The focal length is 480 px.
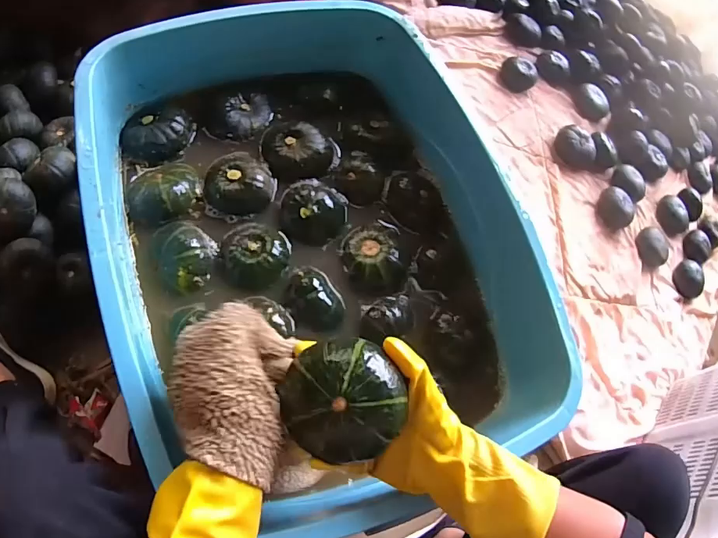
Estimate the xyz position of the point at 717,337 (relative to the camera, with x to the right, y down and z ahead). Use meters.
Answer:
(0.991, 0.139, 1.029)

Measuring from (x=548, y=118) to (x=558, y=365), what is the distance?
762 mm

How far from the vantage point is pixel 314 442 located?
0.333m

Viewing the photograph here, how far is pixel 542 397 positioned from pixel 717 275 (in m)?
0.966

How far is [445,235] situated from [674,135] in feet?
3.304

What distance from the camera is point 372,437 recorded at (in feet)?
1.071

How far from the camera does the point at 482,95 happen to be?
1007 millimetres

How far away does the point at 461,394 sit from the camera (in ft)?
1.854

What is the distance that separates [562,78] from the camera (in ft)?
3.541

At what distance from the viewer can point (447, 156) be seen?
619 mm

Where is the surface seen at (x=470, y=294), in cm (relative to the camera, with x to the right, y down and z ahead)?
(14.1, 3.0, 59.6)

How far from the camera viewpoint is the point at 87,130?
432 millimetres

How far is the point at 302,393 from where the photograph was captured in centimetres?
33.1

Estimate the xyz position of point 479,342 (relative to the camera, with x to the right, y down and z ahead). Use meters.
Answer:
(0.152, 0.087, 0.580)

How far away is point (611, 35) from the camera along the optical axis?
1.126 m
